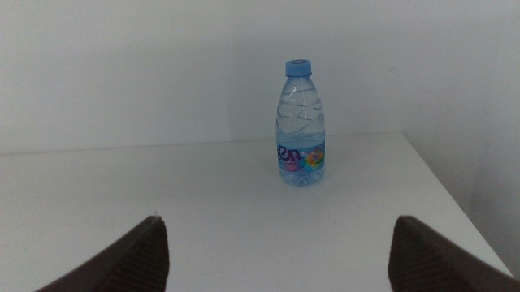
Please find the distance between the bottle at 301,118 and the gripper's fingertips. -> 0.355 metres
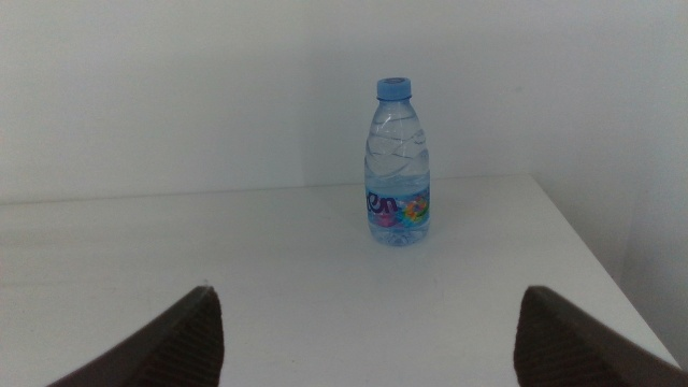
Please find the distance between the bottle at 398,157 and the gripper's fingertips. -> 0.354 metres
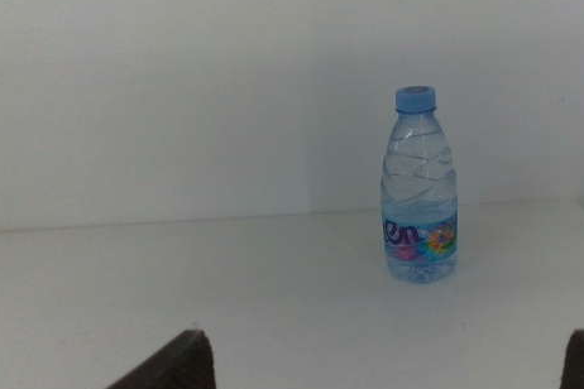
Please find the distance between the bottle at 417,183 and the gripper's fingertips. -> 0.355 metres
